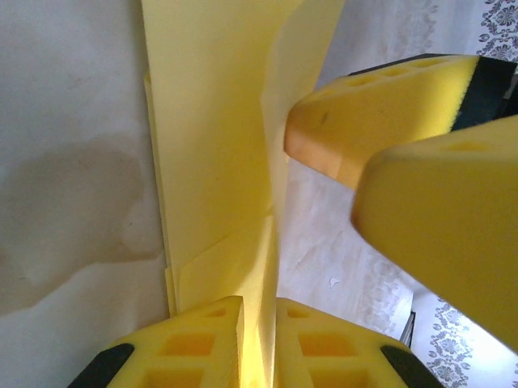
jaws-to-yellow sheet at x=232, y=62 translation:
0.007 m left; 0.067 m up; 0.024 m forward
